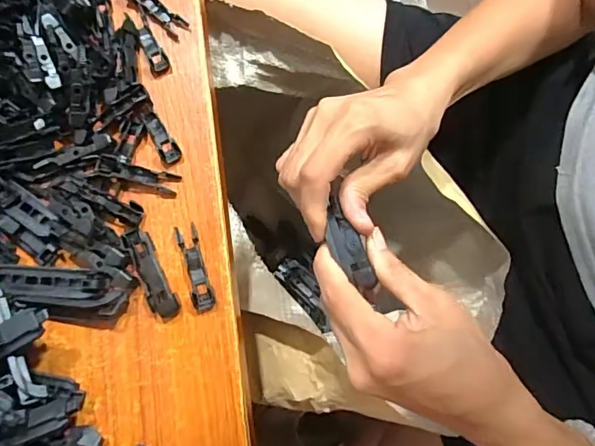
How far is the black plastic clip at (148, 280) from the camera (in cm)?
31.0
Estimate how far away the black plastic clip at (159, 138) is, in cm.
33.4
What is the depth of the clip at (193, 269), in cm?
31.3
